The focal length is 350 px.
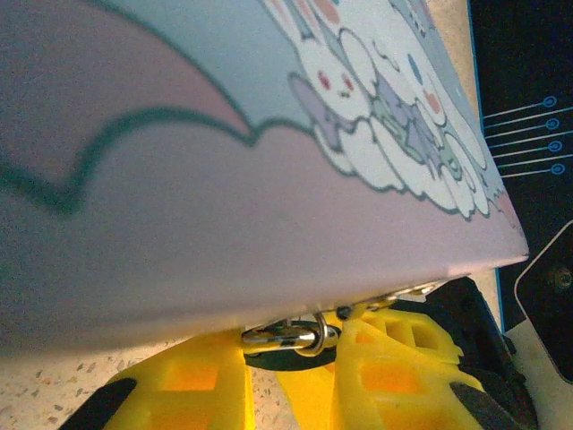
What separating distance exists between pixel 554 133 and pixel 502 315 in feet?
1.006

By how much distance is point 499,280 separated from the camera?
0.580 meters

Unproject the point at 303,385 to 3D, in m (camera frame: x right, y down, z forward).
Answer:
(0.006, 0.058, 0.117)

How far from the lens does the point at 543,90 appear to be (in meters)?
0.561

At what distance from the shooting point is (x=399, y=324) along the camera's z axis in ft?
0.439

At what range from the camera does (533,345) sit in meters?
0.141

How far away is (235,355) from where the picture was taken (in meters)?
0.073

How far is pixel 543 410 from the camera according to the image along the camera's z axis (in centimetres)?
13.2

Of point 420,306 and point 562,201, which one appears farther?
point 562,201

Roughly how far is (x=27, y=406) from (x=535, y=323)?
16.7 cm

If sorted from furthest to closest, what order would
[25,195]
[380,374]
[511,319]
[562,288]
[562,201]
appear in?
1. [511,319]
2. [562,201]
3. [562,288]
4. [380,374]
5. [25,195]

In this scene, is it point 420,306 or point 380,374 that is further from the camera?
point 420,306

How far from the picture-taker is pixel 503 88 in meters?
0.599

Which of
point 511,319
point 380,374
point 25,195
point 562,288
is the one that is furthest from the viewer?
point 511,319

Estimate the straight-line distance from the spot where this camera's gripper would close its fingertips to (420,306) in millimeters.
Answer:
74

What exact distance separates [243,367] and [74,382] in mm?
68

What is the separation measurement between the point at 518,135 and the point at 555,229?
0.165m

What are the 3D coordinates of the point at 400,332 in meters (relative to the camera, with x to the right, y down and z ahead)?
(0.044, 0.045, 0.133)

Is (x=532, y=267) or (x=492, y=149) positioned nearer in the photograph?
(x=532, y=267)

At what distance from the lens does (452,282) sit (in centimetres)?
16.7

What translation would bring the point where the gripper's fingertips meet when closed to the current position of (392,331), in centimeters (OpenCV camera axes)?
(4.0, 1.1, 4.1)

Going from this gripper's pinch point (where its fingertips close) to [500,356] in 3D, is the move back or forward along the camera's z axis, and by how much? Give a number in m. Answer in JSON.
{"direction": "forward", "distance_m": 0.044}

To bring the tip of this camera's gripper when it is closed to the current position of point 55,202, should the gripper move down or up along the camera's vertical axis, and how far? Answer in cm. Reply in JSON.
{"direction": "up", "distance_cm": 3.5}

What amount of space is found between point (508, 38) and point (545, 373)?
0.655 metres

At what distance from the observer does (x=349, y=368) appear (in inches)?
2.65

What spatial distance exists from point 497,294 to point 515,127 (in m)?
0.283

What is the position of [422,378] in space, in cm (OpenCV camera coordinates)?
(2.5, 3.1, 6.4)
